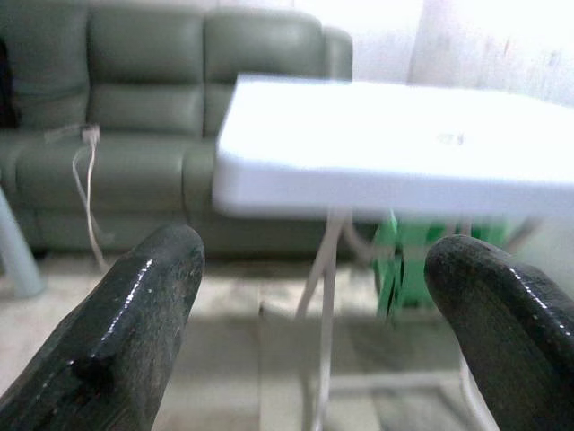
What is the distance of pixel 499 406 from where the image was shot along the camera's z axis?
0.07m

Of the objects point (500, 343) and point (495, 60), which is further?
point (495, 60)

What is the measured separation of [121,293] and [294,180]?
240 millimetres

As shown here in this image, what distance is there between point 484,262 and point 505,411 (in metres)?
0.03

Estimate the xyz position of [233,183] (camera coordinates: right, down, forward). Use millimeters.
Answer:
(-47, -28, 302)

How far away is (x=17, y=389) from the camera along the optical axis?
0.173 ft

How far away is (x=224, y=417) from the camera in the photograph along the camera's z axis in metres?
0.84

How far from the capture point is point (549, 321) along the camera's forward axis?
0.06 metres

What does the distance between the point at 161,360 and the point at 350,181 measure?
0.24 metres

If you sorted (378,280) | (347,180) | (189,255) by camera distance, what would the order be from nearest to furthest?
(189,255), (347,180), (378,280)

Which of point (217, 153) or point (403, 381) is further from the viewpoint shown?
point (403, 381)

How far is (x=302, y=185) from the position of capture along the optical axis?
0.30 meters

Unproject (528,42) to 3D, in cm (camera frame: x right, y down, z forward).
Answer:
(68.7, -50.5, 104.6)

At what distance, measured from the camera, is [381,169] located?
0.978 feet

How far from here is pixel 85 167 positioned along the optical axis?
110.1 cm

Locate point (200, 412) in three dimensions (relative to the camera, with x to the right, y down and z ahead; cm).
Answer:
(-21.2, 45.7, 84.9)

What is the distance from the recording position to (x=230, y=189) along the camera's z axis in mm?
305

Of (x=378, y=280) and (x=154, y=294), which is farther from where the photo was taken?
(x=378, y=280)

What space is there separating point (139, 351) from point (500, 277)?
7.1 centimetres

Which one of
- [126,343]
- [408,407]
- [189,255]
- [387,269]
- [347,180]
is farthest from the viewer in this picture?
[387,269]

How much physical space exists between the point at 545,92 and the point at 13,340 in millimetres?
1574

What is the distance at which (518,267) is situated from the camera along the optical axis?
0.247 ft

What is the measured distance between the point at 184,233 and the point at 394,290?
1.05 m
